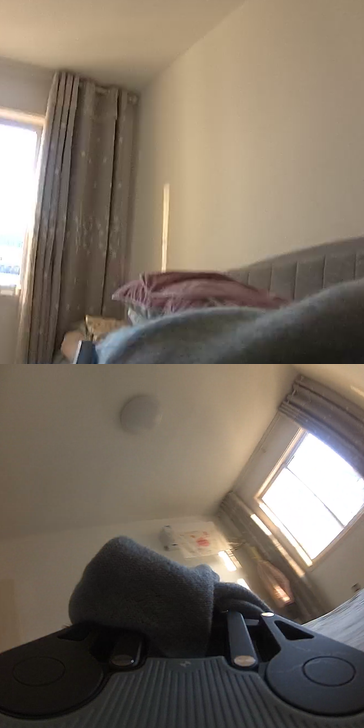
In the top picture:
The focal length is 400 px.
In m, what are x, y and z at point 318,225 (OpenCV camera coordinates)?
(0.528, 0.147, 1.486)

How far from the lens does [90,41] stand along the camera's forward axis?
2.690 m

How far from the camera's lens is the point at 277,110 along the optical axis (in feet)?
6.004

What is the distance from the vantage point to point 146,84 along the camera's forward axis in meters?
3.150

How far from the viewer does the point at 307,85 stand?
66.22 inches

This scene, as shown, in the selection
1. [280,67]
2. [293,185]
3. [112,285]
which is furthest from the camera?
[112,285]

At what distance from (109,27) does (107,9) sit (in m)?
0.171

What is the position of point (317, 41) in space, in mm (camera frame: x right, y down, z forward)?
(617, -635, 1657)

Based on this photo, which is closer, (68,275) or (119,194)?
(68,275)

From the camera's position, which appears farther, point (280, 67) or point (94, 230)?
point (94, 230)

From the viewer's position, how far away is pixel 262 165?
185.2 centimetres

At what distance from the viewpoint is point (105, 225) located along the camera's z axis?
2780 millimetres

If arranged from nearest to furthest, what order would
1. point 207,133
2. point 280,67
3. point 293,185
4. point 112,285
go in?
point 293,185 → point 280,67 → point 207,133 → point 112,285

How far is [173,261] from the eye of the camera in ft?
7.660

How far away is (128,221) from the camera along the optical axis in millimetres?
2894

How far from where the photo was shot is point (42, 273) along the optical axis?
2.381 meters

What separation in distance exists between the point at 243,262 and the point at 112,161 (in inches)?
57.24

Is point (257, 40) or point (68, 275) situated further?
point (68, 275)

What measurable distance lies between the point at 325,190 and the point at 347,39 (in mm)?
636

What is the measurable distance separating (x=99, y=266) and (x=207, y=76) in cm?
144.0

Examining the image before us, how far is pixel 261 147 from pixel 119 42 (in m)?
1.390

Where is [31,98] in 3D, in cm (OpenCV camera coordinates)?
(-109.9, -66.5, 287.4)

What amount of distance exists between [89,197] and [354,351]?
2.760m
